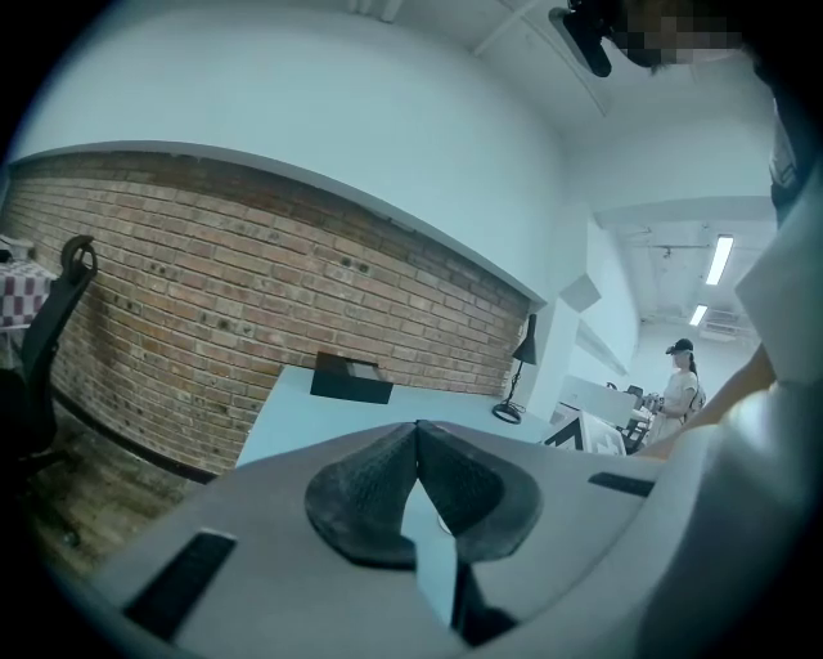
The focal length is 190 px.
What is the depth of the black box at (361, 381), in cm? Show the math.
Actual span ≈ 24.6 cm
Opposite edges: (313, 372), (392, 387)
Apparent span = √((392 - 313)² + (387 - 372)²) = 80 px
Distance from the camera = focal length · actual span / apparent span = 190 · 24.6 / 80 = 58.4 cm
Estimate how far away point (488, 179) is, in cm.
77.3
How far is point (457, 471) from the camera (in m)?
0.07
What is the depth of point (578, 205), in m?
0.94
